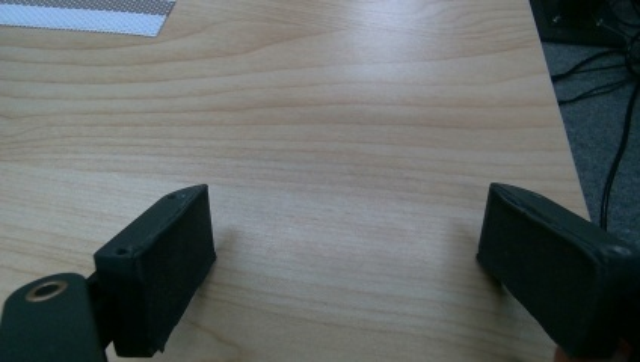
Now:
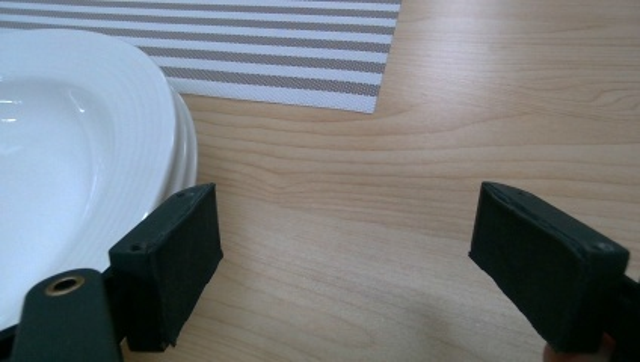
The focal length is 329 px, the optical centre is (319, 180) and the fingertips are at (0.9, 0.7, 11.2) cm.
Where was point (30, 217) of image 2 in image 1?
out of view
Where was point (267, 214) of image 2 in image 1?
out of view
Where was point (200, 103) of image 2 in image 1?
out of view
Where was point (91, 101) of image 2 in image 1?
out of view
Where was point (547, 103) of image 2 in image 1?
[364, 17]
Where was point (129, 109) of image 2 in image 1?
out of view
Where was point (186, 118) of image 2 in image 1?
out of view
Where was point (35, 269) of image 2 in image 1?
out of view
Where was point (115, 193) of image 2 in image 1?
out of view
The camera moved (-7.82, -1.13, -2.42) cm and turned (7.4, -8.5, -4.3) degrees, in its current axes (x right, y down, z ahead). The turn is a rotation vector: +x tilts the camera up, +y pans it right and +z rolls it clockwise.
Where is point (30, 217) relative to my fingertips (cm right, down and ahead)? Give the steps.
Match in image 1: out of view, so can't triangulate
Depth by eye ~ 15.0 cm
Right of the camera = (x - centre x) * depth / focal length = (30 - 319) * 15.0 / 329 = -13.2 cm
Down from the camera = (y - centre y) * depth / focal length = (217 - 180) * 15.0 / 329 = 1.7 cm
From the fingertips = (right, down, depth) - fingertips = (-13.2, 1.7, 15.0) - (0.9, 0.7, 11.2) = (-14.1, 1.0, 3.8) cm
Between the fingers? no
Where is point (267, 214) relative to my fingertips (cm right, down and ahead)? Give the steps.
Match in image 1: out of view, so can't triangulate
Depth by eye ~ 15.8 cm
Right of the camera = (x - centre x) * depth / focal length = (267 - 319) * 15.8 / 329 = -2.5 cm
Down from the camera = (y - centre y) * depth / focal length = (214 - 180) * 15.8 / 329 = 1.6 cm
From the fingertips = (right, down, depth) - fingertips = (-2.5, 1.6, 15.8) - (0.9, 0.7, 11.2) = (-3.4, 0.9, 4.6) cm
Between the fingers? no
